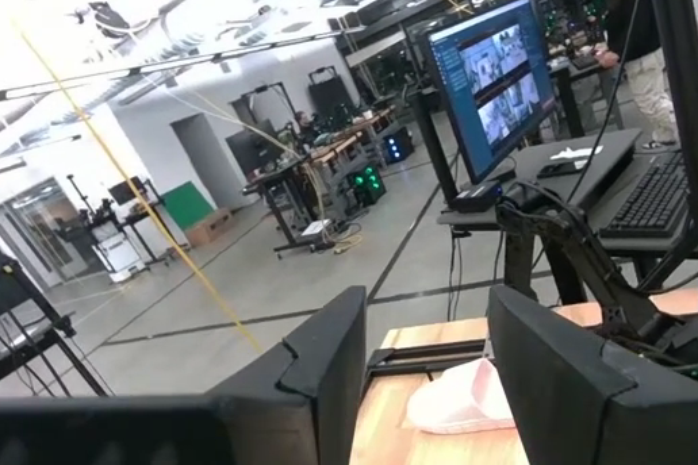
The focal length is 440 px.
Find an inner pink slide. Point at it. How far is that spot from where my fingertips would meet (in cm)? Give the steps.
Where the fingertips would meet: pixel (432, 308), depth ≈ 11.0 cm
Inner pink slide: pixel (459, 404), depth ≈ 60.4 cm
Ahead = object depth - fingertip depth = 60.4 - 11.0 = 49.4 cm
Right of the fingertips ≈ 8.3 cm
Down from the fingertips ≈ 22.0 cm
Distance = sqrt(ahead^2 + right^2 + down^2) = sqrt(49.4^2 + 8.3^2 + 22.0^2) = 54.7 cm
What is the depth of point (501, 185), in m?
1.346
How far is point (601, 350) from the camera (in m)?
0.071
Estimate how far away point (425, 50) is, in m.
1.068
